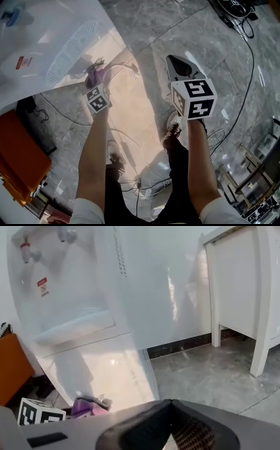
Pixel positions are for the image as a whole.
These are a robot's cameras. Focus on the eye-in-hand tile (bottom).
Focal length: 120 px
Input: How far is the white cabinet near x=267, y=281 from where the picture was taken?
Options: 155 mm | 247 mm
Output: 247 mm
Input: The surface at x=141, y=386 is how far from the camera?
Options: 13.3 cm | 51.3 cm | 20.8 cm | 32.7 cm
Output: 32.7 cm
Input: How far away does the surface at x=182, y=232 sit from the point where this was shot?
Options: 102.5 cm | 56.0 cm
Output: 56.0 cm
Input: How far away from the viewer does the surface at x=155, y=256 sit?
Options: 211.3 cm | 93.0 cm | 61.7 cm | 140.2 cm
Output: 61.7 cm
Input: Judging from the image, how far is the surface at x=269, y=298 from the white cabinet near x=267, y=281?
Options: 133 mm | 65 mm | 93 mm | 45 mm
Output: 65 mm
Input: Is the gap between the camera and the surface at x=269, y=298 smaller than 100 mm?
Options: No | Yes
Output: No
